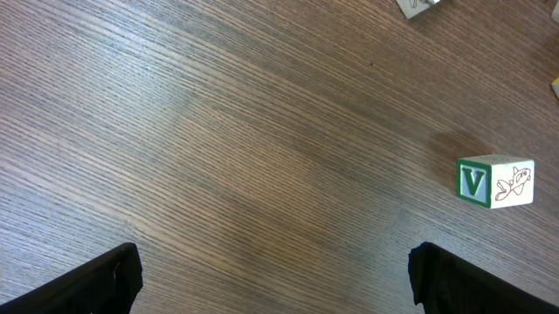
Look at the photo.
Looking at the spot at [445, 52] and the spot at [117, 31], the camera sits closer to the spot at [117, 31].
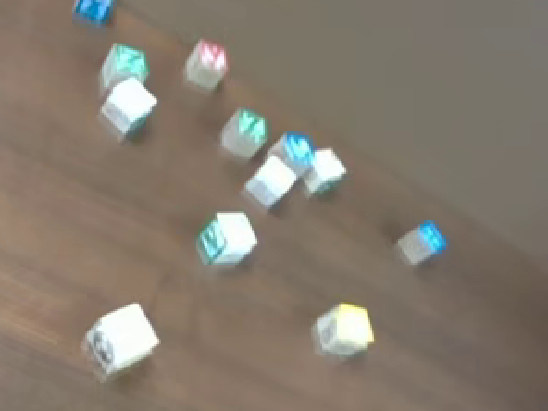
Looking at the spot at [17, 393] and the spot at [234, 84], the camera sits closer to the spot at [17, 393].
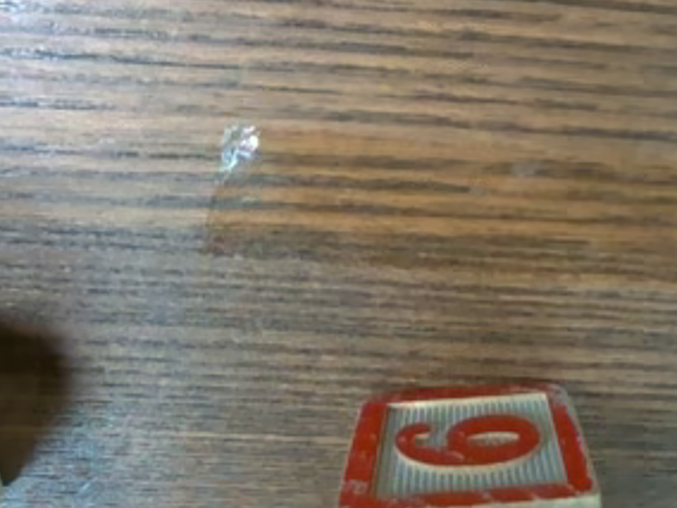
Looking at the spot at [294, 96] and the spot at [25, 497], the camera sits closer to the spot at [294, 96].
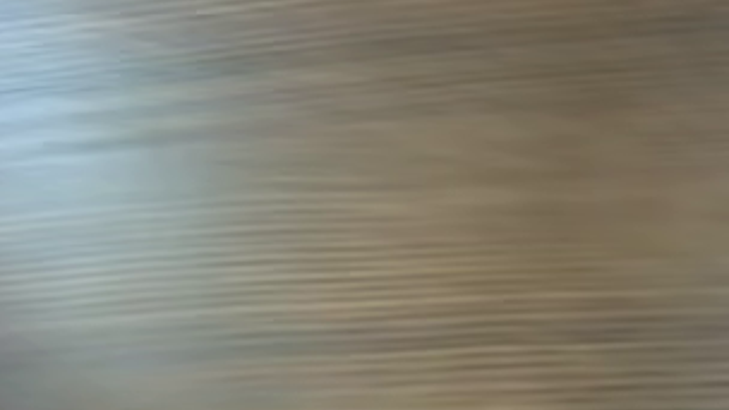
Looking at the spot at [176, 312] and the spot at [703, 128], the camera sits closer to the spot at [703, 128].
